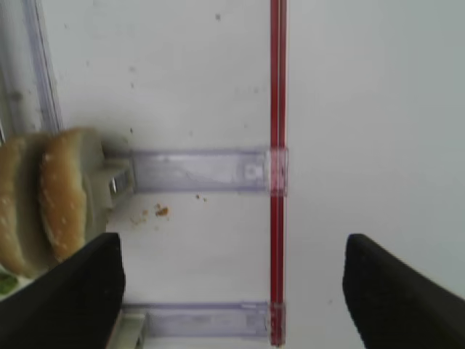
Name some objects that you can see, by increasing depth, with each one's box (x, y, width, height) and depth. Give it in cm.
- bread bun: [0, 134, 56, 144]; 18.1 cm
- bread bun: [40, 128, 64, 134]; 18.9 cm
- red strip: [270, 0, 16, 346]; 24.7 cm
- brown crumb: [155, 207, 14, 10]; 27.7 cm

